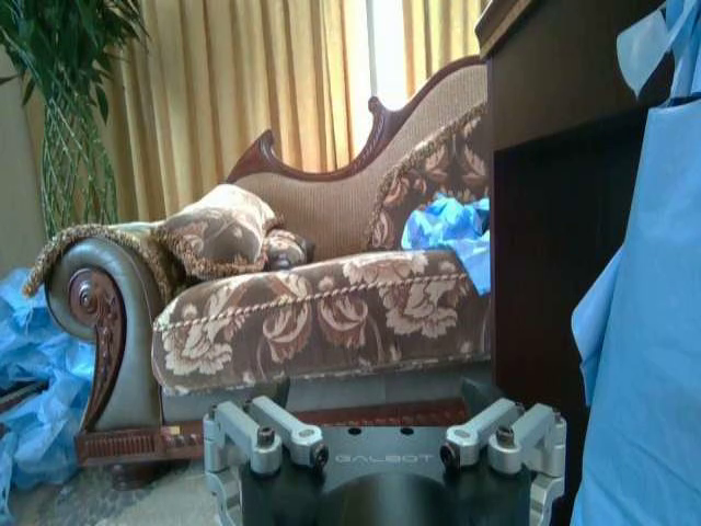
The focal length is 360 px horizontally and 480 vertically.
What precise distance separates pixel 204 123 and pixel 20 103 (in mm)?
1120

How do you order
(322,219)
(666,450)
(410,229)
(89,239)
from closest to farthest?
1. (666,450)
2. (89,239)
3. (410,229)
4. (322,219)

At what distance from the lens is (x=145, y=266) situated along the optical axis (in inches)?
40.66

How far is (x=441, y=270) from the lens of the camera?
37.65 inches

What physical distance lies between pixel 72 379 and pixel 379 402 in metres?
1.113

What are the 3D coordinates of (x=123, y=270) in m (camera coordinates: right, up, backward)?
(-0.663, 0.000, -1.014)

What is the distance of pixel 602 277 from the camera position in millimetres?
289

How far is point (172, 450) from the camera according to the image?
1051 mm

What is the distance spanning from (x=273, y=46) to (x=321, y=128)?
20.15 inches

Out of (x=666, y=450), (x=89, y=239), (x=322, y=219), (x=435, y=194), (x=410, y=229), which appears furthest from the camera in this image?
(x=322, y=219)

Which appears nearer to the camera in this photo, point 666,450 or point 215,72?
point 666,450

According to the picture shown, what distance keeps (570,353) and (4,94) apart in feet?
10.295

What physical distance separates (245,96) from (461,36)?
145.9cm

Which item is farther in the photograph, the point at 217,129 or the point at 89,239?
the point at 217,129

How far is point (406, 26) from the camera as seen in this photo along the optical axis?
2.309m

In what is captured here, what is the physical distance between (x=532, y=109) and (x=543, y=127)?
3.5 centimetres

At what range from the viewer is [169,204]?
246.1cm

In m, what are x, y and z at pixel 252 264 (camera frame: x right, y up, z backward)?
(-0.344, 0.014, -1.202)

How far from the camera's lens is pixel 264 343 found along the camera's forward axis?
37.40 inches

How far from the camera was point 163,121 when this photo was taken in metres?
2.451

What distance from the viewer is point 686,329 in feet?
0.747

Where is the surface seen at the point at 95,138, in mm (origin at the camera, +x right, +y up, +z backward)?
(-1428, 544, -1948)

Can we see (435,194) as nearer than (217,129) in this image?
Yes
